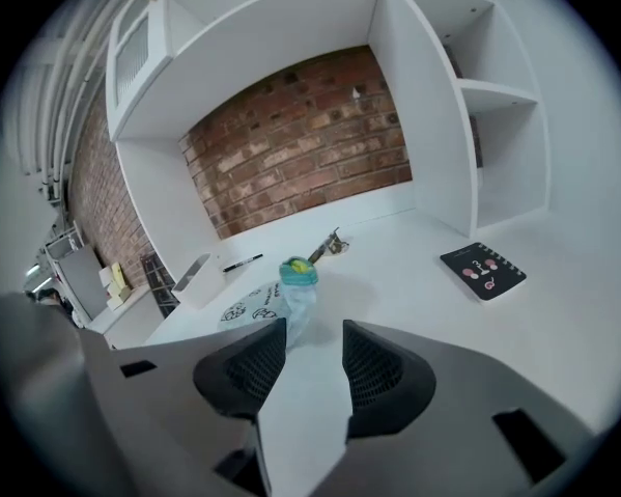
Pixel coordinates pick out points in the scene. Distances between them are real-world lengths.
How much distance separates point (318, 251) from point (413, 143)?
35.2 cm

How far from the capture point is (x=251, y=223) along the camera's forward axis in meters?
0.596

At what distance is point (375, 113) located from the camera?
368 millimetres

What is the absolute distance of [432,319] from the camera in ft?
0.424

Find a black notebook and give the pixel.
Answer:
(484, 271)

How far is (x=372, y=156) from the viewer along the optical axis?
43.2 centimetres

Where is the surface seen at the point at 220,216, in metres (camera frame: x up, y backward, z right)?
(0.134, -0.601, -0.381)

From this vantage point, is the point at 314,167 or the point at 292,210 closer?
the point at 314,167

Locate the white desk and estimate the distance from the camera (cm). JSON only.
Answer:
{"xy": [421, 242], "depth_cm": 24.7}

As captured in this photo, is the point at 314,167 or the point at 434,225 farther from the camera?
the point at 314,167

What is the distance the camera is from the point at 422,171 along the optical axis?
301 mm

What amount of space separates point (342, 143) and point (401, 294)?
464mm

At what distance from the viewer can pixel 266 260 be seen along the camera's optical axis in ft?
1.415

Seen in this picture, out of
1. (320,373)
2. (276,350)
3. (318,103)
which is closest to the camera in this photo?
(276,350)

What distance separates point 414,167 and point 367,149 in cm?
16.5

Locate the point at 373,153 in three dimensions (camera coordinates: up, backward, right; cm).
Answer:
(30.4, -42.7, 20.0)

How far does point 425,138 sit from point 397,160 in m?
0.199

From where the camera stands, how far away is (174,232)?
390 millimetres

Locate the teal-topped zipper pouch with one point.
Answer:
[281,295]

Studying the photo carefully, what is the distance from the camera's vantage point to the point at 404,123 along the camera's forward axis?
28.6 cm
